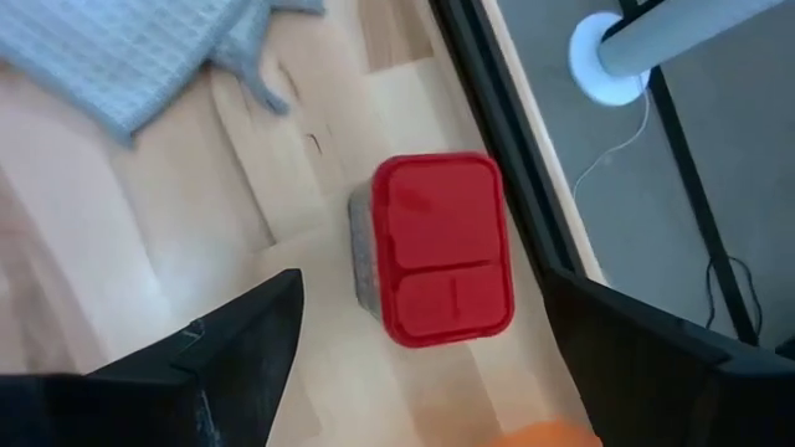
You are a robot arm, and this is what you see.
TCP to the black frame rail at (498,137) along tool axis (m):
0.136
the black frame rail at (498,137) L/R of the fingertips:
right
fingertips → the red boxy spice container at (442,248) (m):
0.032
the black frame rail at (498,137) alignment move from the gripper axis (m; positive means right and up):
(0.047, 0.020)
